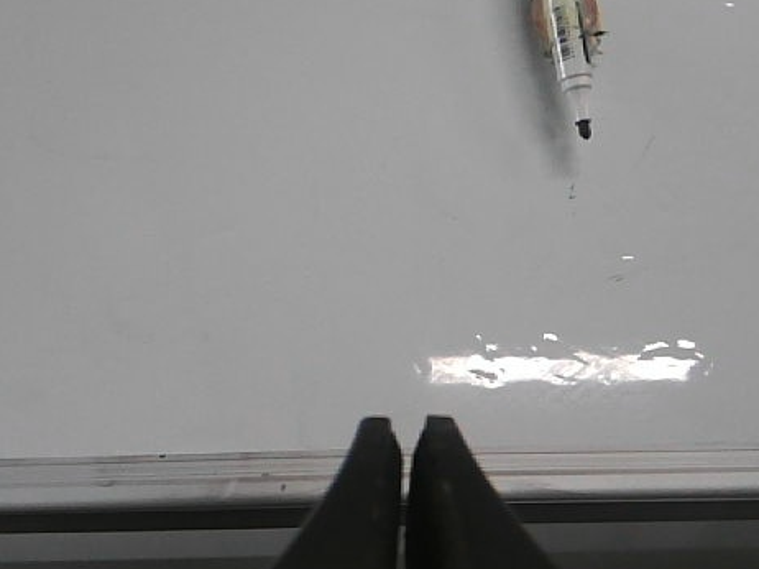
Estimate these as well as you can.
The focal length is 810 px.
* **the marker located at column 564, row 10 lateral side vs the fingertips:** Right
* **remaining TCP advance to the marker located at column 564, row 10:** 256 mm
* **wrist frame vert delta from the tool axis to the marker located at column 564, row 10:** Up: 44 mm
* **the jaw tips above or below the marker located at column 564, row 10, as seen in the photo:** Below
